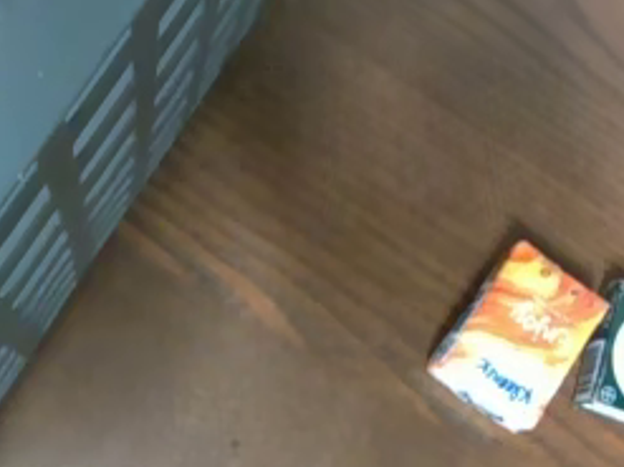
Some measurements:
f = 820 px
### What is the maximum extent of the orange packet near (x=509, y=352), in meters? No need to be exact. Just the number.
0.07

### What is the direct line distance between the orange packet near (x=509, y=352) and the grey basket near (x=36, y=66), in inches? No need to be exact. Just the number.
10

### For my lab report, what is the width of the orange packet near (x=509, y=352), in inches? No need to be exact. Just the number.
2

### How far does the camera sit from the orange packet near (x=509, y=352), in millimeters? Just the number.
369

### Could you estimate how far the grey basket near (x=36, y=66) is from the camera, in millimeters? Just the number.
178

